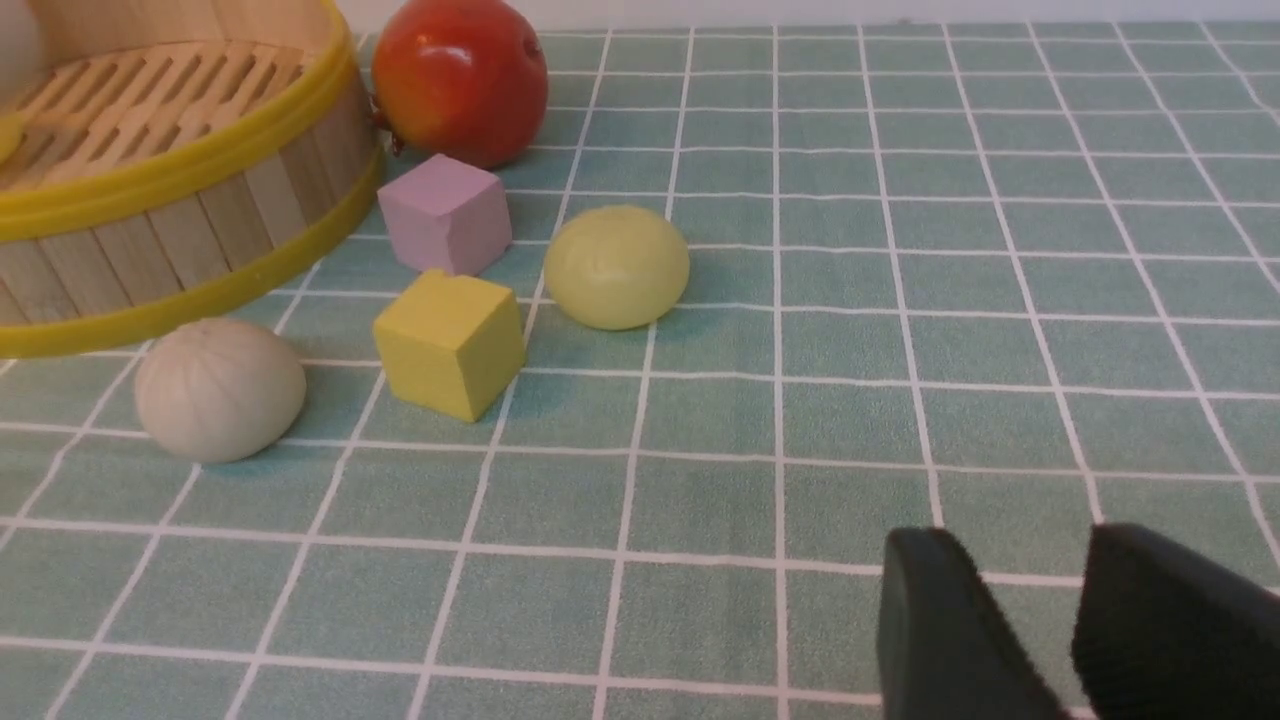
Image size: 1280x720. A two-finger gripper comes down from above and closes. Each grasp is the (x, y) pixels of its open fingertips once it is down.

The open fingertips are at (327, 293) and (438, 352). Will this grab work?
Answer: No

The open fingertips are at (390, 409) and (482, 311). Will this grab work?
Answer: Yes

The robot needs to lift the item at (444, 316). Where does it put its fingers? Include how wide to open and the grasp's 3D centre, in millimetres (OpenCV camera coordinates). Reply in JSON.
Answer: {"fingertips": [[356, 392], [555, 360]], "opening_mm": 69, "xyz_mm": [-71, 0, 319]}

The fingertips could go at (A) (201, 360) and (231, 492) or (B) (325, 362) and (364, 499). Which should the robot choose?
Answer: A

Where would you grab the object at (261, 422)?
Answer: [[99, 466], [351, 354]]

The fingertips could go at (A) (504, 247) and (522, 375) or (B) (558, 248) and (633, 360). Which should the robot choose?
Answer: B

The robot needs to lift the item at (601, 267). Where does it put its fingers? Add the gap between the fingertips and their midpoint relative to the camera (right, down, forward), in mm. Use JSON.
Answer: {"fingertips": [[530, 310], [699, 261]], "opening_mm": 70, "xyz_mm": [-16, -35, 350]}

